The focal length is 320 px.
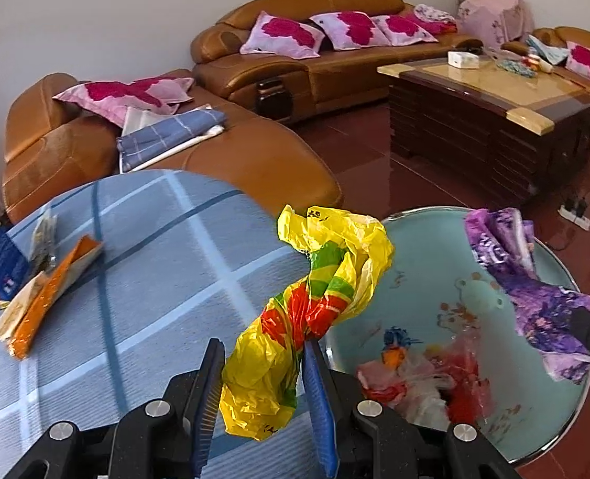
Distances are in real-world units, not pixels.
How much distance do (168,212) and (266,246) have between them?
0.128 meters

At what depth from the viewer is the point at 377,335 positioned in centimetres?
34.6

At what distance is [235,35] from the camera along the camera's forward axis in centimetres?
188.7

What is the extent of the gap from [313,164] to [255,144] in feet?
0.626

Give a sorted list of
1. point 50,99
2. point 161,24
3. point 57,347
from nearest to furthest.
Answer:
point 57,347 → point 50,99 → point 161,24

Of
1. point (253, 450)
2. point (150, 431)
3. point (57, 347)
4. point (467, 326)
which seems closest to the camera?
point (150, 431)

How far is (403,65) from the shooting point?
1300 mm

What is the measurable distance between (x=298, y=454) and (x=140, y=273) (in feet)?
0.659

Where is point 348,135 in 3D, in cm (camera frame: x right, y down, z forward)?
(31.0, -59.2, 175.7)

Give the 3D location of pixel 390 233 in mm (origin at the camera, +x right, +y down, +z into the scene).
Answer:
(83, -6, 276)

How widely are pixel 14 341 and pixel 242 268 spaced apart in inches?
9.02

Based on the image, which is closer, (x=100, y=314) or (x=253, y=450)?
(x=253, y=450)

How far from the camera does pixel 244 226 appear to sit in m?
0.270

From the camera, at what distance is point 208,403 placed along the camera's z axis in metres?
0.080

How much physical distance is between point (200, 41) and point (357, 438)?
2473 mm

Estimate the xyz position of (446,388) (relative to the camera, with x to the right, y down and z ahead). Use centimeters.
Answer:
(17.0, 15.6, 29.9)

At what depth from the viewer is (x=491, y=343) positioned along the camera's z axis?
309 millimetres

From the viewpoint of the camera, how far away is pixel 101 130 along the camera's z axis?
105.2 centimetres

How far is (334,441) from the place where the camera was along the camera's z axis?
65 millimetres

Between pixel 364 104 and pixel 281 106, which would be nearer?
pixel 281 106

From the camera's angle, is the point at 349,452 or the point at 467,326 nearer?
the point at 349,452

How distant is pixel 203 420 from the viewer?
72 mm

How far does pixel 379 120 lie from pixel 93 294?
6.357ft
